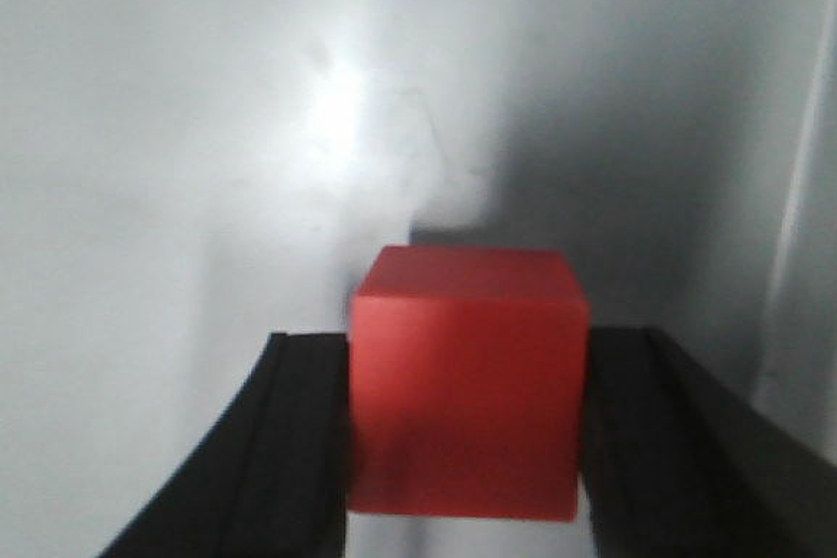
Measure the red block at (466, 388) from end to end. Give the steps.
True size ~ 4.4 cm
Opposite edges: (462, 515), (472, 248)
Size in pixels = sqrt((472 - 462)**2 + (515 - 248)**2) = 267 px
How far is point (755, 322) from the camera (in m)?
0.151
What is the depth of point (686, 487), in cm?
8.3
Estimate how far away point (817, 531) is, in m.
0.065
